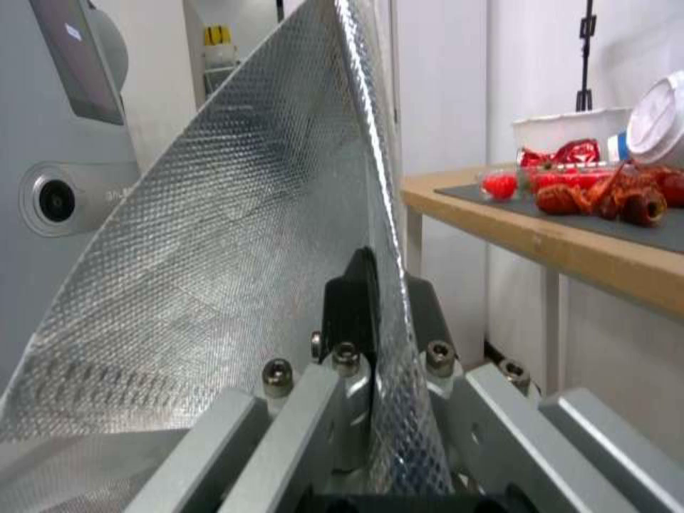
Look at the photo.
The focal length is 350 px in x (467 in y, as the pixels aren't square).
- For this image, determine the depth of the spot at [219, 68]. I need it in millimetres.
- 2924 millimetres or so.
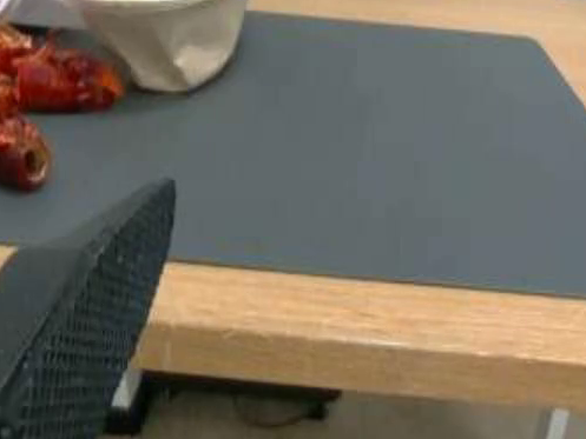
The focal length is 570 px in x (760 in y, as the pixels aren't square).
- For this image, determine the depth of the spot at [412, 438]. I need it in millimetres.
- 1190 millimetres or so.
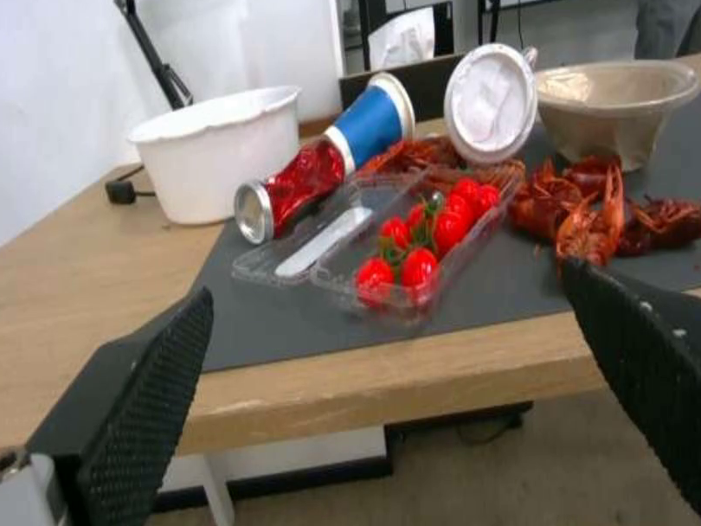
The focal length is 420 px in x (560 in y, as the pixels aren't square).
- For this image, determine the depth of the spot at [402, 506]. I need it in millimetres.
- 1038 millimetres or so.
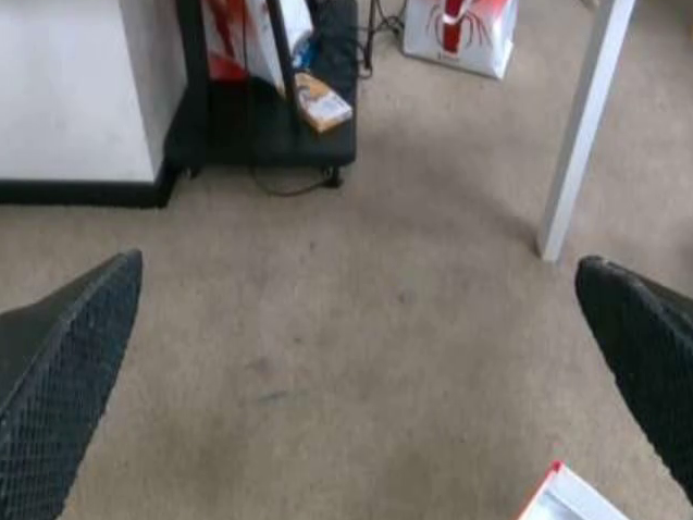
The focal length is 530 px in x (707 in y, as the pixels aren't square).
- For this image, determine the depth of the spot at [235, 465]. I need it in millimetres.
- 760 millimetres or so.
